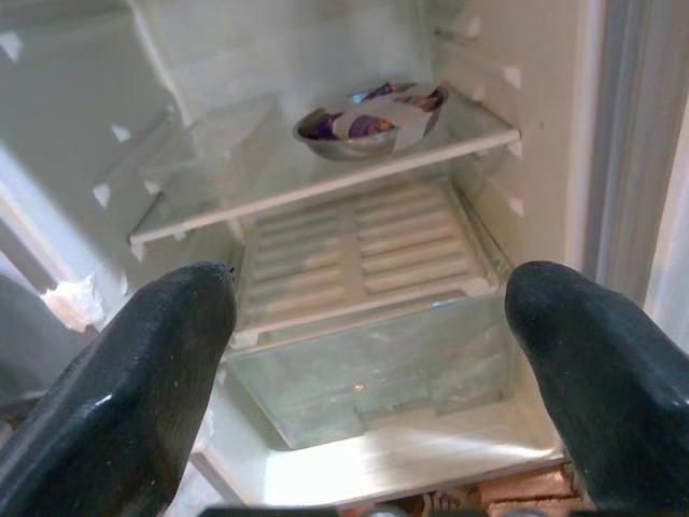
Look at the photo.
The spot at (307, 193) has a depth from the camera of 40.7 cm.
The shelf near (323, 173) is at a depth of 41.8 cm.
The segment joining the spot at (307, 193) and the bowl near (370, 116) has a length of 9.9 cm.
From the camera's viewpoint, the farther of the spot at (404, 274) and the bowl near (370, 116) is the spot at (404, 274).
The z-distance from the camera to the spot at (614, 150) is 28.2 cm.
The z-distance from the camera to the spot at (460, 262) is 50.6 cm.
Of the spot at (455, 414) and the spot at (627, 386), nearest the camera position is the spot at (627, 386).
